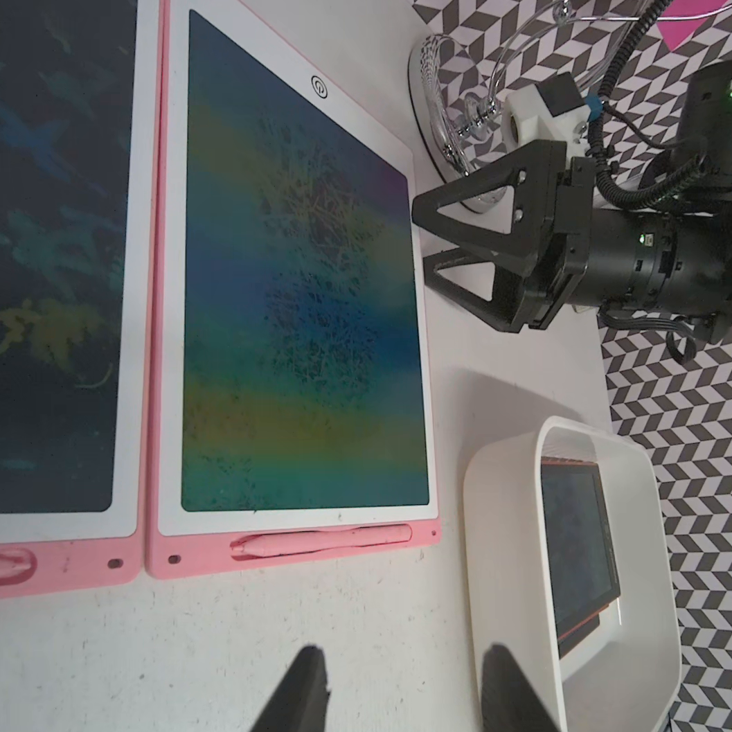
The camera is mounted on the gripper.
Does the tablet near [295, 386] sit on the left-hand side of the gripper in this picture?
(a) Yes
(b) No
a
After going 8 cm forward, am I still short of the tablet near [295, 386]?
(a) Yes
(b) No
a
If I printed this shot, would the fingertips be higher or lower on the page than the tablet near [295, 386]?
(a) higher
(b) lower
b
